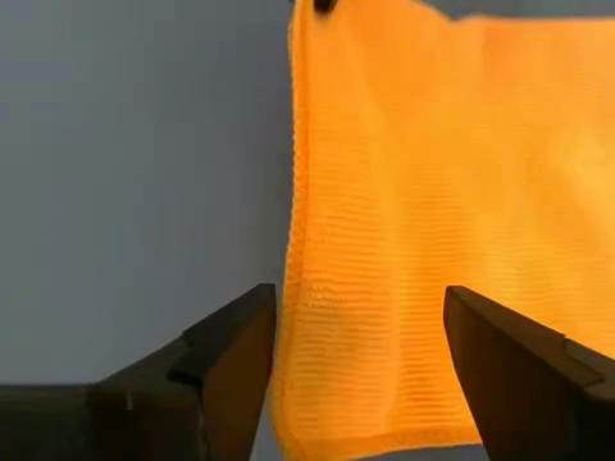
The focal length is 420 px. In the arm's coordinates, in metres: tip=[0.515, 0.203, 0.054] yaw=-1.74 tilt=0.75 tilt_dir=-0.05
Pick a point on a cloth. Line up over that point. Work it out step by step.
Cloth: at (513, 140)
Where the gripper would land: (360, 322)
Error right in the picture ≈ 0.065 m
Error up in the picture ≈ 0.077 m
Picture right, in the arm's axes = (cos(yaw), sin(yaw)) = (cos(-1.74), sin(-1.74)) = (-0.168, -0.986)
Picture up, in the arm's axes = (-sin(yaw), cos(yaw)) = (0.986, -0.168)
Move = error right × picture right + error up × picture up = 0.065 × (-0.168, -0.986) + 0.077 × (0.986, -0.168) = (0.065, -0.077) m
Target = tip + move = (0.515, 0.203) + (0.065, -0.077) = (0.580, 0.126) m
Length of the move = √(0.065² + (-0.077)²) = 0.101 m
Already lined up (within 0.02 m)? 0.101 ≥ 0.02, so no
